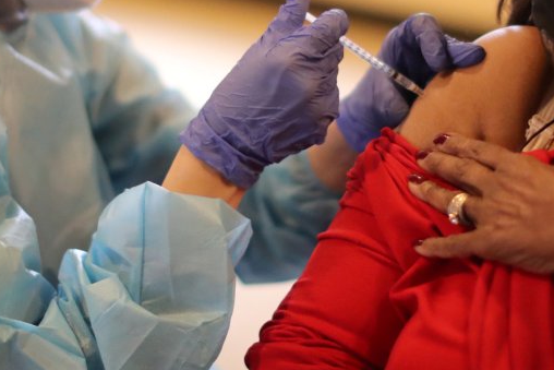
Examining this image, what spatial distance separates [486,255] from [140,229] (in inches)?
16.7

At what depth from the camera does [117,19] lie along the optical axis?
5.15 meters

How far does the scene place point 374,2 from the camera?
517 cm

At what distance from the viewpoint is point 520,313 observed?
124cm

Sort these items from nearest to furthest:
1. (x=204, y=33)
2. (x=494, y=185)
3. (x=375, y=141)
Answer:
(x=494, y=185)
(x=375, y=141)
(x=204, y=33)

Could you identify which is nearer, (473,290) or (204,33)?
(473,290)

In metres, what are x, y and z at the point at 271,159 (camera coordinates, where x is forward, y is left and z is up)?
(1.52, 0.01, 0.03)

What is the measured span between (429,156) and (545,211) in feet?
0.66

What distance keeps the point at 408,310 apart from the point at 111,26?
915 mm

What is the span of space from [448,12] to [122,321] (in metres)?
3.80

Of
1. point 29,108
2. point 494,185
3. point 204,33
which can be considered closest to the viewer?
point 494,185

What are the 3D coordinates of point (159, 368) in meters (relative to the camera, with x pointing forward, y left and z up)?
(1.41, 0.13, -0.21)

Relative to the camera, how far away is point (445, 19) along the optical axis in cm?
498

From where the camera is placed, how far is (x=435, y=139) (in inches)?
56.3

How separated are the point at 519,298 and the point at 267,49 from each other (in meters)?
0.48

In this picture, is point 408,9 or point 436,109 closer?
point 436,109

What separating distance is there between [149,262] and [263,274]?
556 millimetres

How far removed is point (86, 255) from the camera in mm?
1502

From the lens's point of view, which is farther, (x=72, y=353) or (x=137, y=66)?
(x=137, y=66)

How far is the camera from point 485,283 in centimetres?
127

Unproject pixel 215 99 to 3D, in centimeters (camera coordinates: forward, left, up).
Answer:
(150, 8, 11)

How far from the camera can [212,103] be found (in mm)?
1502

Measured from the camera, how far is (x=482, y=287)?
1.27 metres
